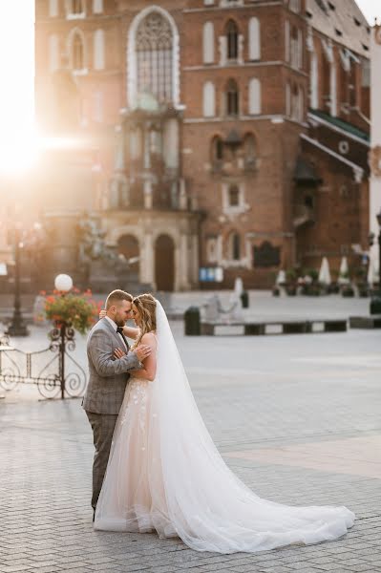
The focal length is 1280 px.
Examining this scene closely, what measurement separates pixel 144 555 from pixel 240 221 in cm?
7064

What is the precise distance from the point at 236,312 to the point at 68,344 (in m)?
13.3

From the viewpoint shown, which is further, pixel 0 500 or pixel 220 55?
pixel 220 55

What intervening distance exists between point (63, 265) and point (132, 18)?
4181 cm

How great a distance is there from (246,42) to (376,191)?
1195 cm

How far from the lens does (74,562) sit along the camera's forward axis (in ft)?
25.3

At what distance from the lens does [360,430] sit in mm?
13758

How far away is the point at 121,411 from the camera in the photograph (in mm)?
8945

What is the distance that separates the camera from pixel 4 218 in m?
34.6

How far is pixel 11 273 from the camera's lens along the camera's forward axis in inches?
1651

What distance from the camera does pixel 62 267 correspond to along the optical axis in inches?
1623

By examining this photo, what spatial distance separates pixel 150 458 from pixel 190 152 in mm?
71248

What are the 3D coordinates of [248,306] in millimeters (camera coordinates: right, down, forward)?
(2367, 796, 52156)

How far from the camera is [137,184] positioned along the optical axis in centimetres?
7888

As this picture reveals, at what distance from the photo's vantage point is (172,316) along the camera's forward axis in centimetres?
4066

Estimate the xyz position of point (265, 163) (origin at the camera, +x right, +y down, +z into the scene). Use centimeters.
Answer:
(459, -746, 7800)

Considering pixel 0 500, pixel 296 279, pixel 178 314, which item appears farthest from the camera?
pixel 296 279

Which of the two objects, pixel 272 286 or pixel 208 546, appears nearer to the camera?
pixel 208 546

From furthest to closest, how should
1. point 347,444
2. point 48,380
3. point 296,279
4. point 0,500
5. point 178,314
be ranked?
point 296,279 > point 178,314 > point 48,380 > point 347,444 > point 0,500

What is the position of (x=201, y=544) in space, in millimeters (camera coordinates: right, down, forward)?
(72, 1628, 8086)

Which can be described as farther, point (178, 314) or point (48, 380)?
point (178, 314)

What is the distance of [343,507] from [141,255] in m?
67.2

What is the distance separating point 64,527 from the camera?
8.76m
